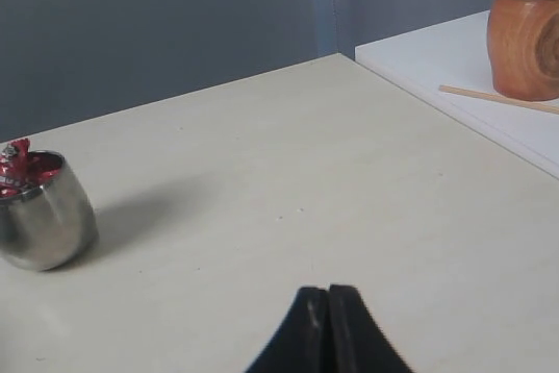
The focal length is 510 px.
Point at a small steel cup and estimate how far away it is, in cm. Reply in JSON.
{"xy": [47, 222], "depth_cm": 38.2}
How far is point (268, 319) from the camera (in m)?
0.347
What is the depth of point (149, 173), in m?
0.515
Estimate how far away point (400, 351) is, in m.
0.316
